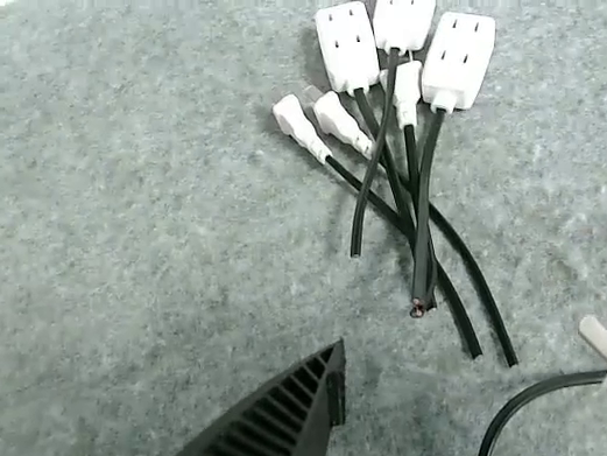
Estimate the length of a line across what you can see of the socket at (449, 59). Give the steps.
Physical size ≈ 3.1 cm
Opposite edges: (427, 53), (485, 71)
Size in pixels = √((485 - 427)² + (71 - 53)²) = 61 px
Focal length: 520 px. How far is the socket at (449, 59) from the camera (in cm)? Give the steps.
Depth = focal length · physical size / size in pixels = 520 · 3.1 / 61 = 26.4 cm
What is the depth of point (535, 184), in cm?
25.4
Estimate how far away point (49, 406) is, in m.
0.243
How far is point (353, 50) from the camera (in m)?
0.277
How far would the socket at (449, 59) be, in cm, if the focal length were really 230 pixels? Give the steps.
Depth = focal length · physical size / size in pixels = 230 · 3.1 / 61 = 11.7 cm
